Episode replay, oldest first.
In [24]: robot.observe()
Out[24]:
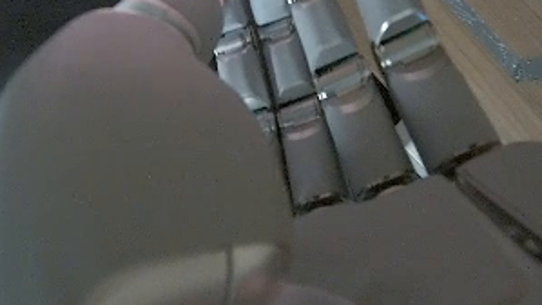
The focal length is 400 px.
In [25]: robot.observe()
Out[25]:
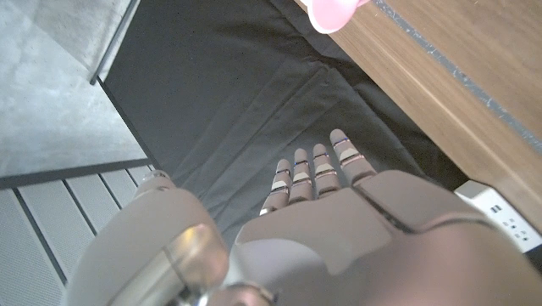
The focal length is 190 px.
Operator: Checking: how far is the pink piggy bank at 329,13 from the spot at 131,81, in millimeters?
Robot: About 1017 mm apart.
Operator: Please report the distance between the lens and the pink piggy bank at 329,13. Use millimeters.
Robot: The depth is 138 mm.
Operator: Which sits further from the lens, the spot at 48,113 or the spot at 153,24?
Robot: I think the spot at 48,113.
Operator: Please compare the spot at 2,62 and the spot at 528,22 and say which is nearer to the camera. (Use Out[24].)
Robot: The spot at 528,22, I think.
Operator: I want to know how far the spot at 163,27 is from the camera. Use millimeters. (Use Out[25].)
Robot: Its depth is about 775 mm.
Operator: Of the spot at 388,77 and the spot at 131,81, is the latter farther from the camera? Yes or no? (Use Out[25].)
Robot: Yes.
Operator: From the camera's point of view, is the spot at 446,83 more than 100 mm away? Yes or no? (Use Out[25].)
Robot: Yes.
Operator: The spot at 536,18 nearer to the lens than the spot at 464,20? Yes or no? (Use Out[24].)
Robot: Yes.
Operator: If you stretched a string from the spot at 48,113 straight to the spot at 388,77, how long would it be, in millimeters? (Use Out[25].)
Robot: About 1465 mm, straight-line.
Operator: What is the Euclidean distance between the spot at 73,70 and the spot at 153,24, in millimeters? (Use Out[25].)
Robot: I'd say 441 mm.
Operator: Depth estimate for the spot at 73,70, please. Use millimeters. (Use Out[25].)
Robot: Approximately 861 mm.
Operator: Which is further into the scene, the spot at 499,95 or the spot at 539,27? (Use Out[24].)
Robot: It would be the spot at 499,95.
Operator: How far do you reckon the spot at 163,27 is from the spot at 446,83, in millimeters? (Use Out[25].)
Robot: 939 mm
